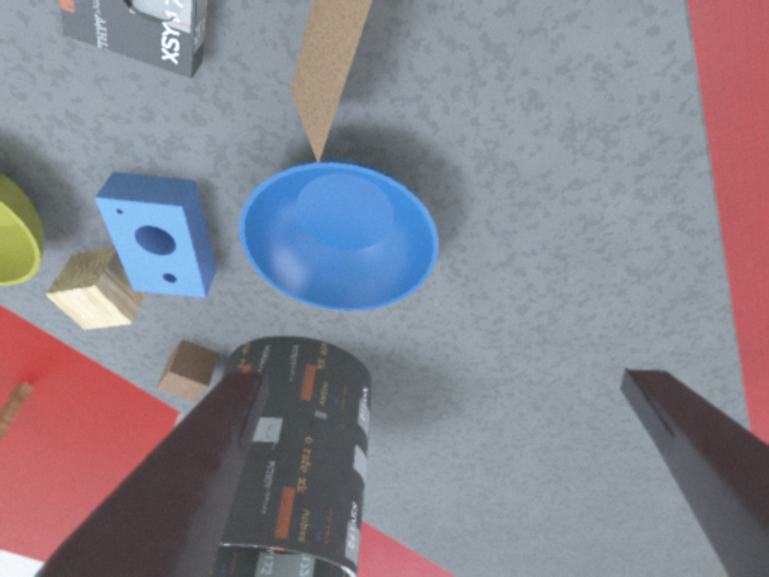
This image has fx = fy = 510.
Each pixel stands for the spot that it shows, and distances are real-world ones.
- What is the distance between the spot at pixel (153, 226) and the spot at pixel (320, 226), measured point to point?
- 10.2 cm
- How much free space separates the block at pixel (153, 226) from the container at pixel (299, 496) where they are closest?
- 8.2 cm
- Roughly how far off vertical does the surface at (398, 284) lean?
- 27°
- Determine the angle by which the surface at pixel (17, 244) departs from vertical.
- 41°
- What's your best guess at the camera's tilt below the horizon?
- 42°
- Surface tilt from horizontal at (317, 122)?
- 67°
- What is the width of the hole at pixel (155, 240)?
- 2.6 cm
